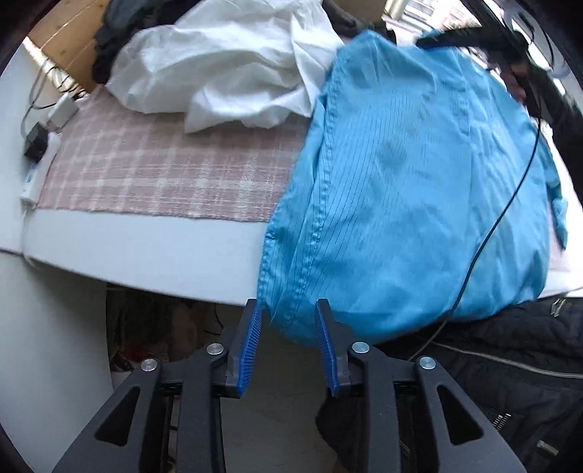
Could you check which is nearer to the camera, the crumpled white garment located at [226, 69] or the pink checked bed cover located at [153, 171]? Answer: the crumpled white garment
How far from the blue garment located at [412, 189] is the crumpled white garment located at [226, 69]? Answer: roughly 229 mm
What is the distance between the camera and the white bed platform located at [146, 247]? Answer: roughly 192 mm
Roughly how far is the white bed platform located at [146, 247] from the pink checked bed cover located at [153, 171] in the actual scene? Answer: roughly 85 mm
Calculate the distance from point [180, 153] to point [358, 364]. Answer: roughly 245 mm
